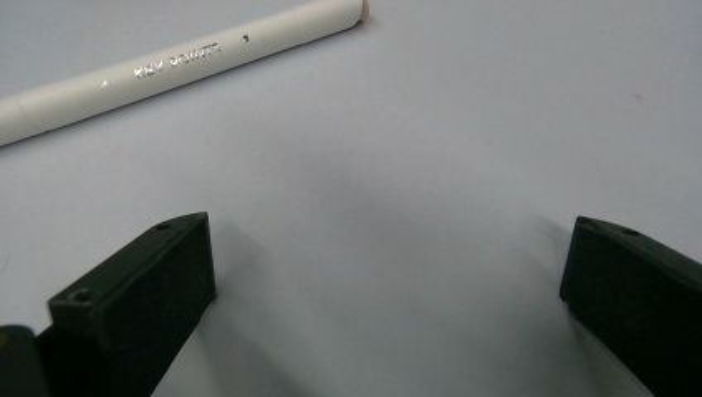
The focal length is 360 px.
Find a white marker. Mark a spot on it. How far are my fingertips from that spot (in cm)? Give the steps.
Where the fingertips would meet: pixel (378, 219), depth ≈ 11.2 cm
White marker: pixel (55, 105), depth ≈ 11.2 cm
Ahead = object depth - fingertip depth = 11.2 - 11.2 = 0.0 cm
Right of the fingertips ≈ -10.1 cm
Down from the fingertips ≈ -3.6 cm
Straight-line distance = √(ahead² + right² + down²) = √(0.0² + (-10.1)² + (-3.6)²) = 10.7 cm
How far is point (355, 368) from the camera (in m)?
0.09
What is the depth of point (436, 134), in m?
0.12
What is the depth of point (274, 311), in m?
0.09
